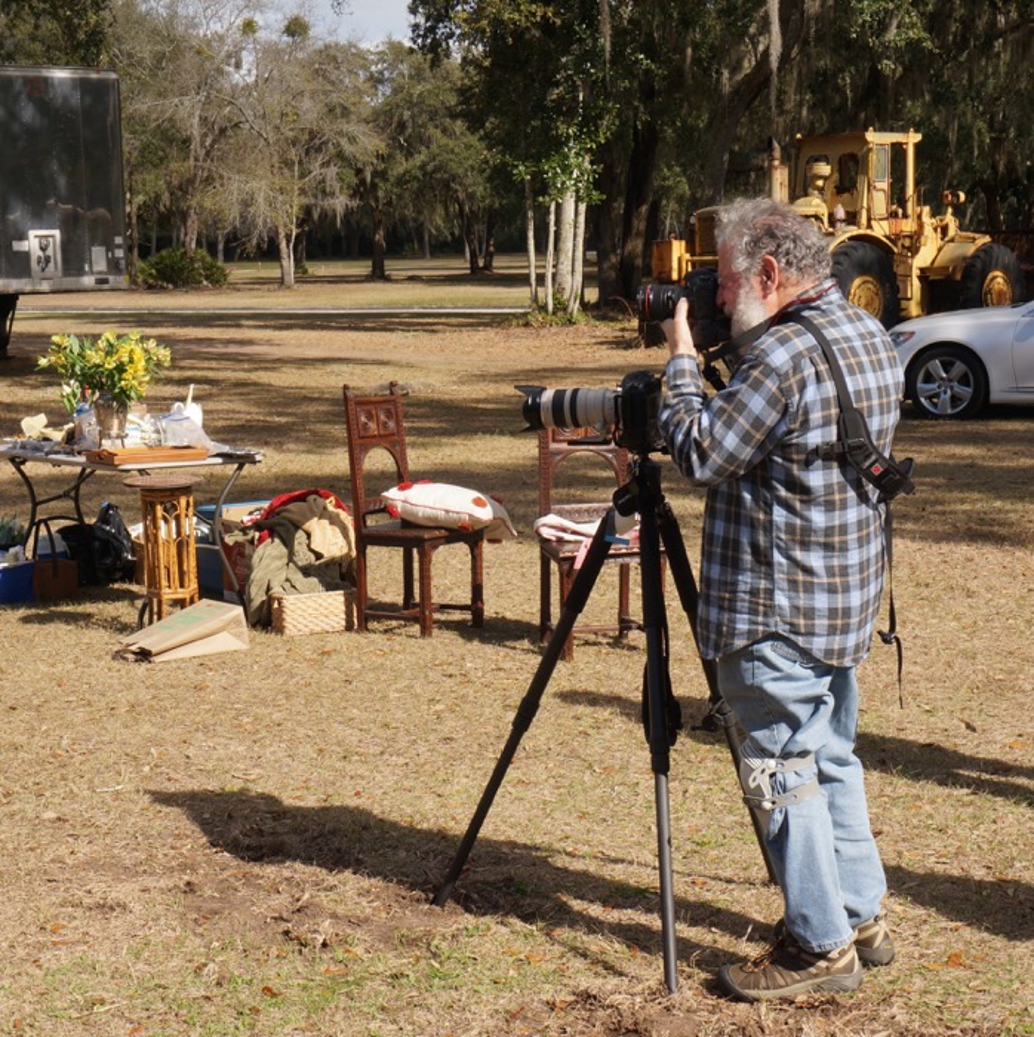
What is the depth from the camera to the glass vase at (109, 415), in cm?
800.8
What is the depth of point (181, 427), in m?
8.180
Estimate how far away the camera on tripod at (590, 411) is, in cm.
390.2
